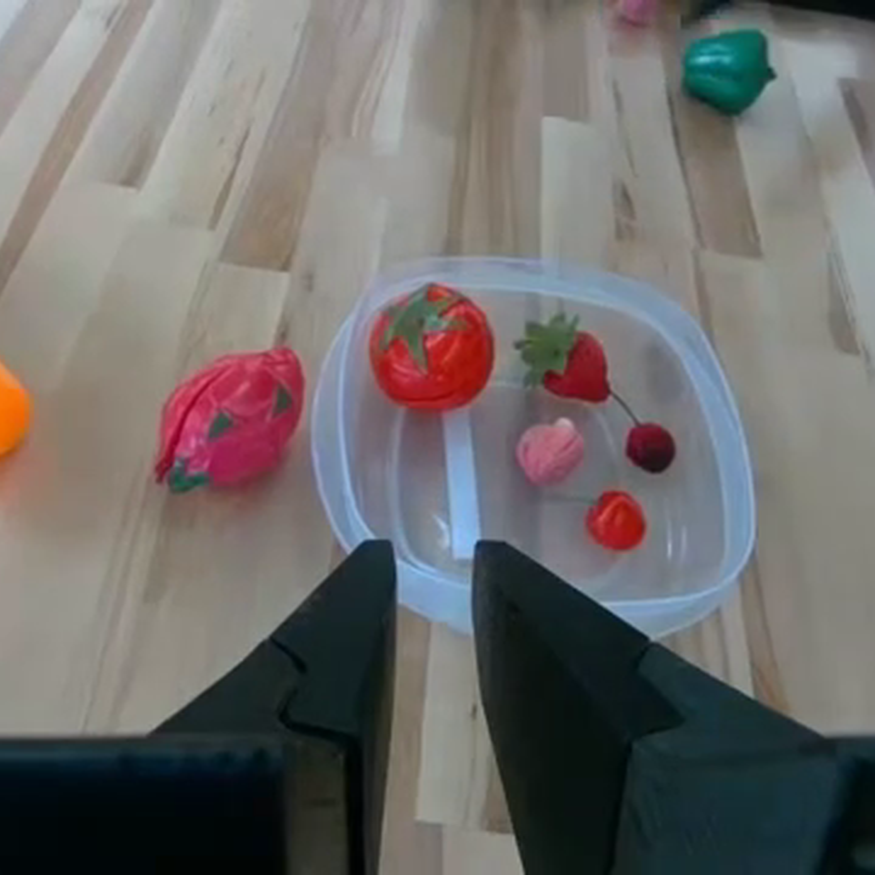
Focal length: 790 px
Prompt: If the image is turned a quarter turn counterclockwise, does the tomato located at (x=428, y=346) end up higher or lower than the strawberry located at (x=567, y=358)?
Response: lower

Prompt: Which is horizontally closer to the left edge of the image, the strawberry located at (x=567, y=358) or the tomato located at (x=428, y=346)?
Response: the tomato

